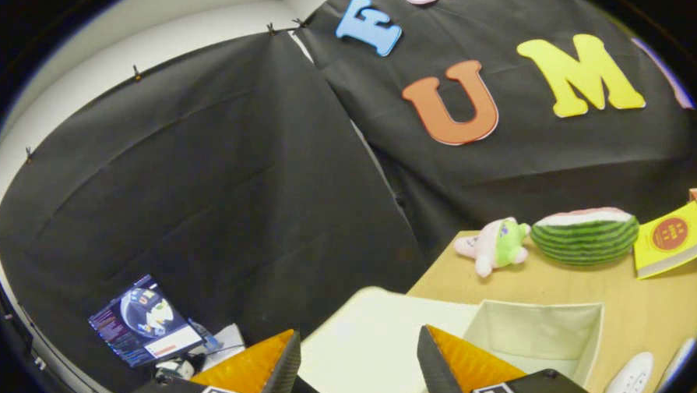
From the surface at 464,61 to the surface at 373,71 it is 0.36 m.
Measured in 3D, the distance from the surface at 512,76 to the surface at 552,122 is 0.19 m.
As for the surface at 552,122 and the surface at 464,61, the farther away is the surface at 464,61.
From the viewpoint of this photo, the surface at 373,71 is 0.85 m away.
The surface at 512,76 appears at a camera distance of 0.53 m.
